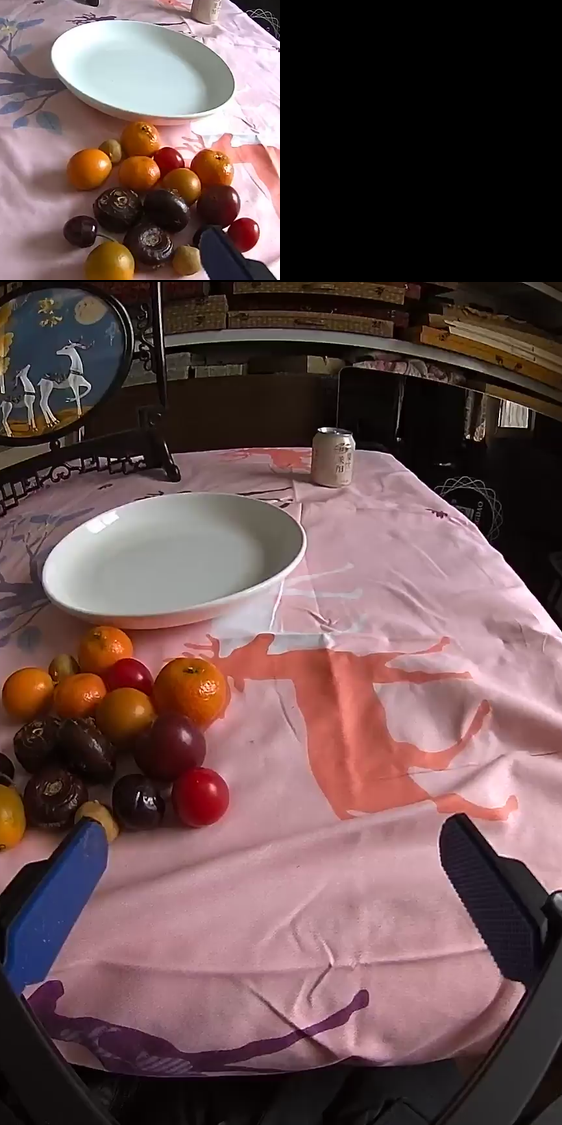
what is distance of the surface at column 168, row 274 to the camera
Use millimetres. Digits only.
229

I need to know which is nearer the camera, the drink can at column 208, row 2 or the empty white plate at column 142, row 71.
empty white plate

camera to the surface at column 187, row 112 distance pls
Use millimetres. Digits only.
380

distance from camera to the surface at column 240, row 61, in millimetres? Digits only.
527

